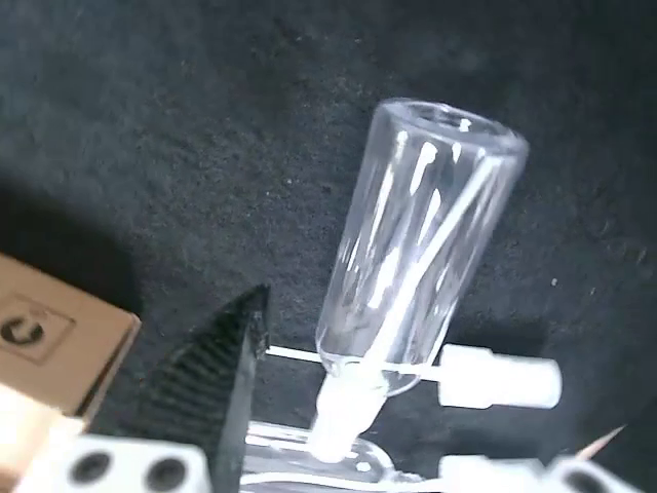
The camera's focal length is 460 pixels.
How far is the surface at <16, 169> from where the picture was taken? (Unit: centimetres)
15.8 centimetres.
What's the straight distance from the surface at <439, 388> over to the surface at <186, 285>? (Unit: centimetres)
11.4 centimetres.
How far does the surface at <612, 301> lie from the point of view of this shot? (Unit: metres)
0.176 metres.
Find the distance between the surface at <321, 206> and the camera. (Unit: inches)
6.3 inches.
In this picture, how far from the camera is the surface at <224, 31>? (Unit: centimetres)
13.5 centimetres.
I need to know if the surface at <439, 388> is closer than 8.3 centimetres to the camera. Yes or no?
No.
